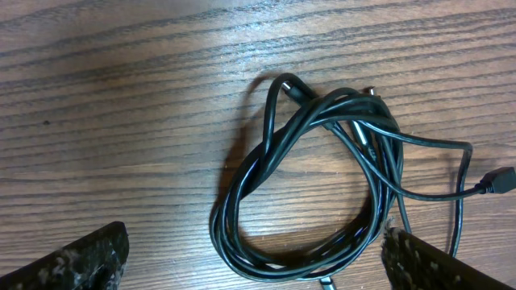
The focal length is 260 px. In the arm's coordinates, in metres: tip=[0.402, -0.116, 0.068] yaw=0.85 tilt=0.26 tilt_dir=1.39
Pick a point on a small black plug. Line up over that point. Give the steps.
Small black plug: at (498, 180)
Spot straight below the gripper: (235, 174)
Offset right in the image ~ 0.193 m
Offset up in the image ~ -0.021 m
Image right, in the arm's axes = (cos(yaw), sin(yaw)) = (cos(0.85), sin(0.85)) = (0.660, 0.751)
Image up, in the arm's axes = (-sin(yaw), cos(yaw)) = (-0.751, 0.660)
Move = offset right * image right + offset up * image up = 0.193 * (0.660, 0.751) + (-0.021) * (-0.751, 0.660) = (0.143, 0.131) m
New position = tip + move = (0.402, -0.116) + (0.143, 0.131) = (0.545, 0.015) m
Distance to move = sqrt(0.143**2 + 0.131**2) = 0.194 m
Lined up already (within 0.02 m)? 0.194 >= 0.02, so no
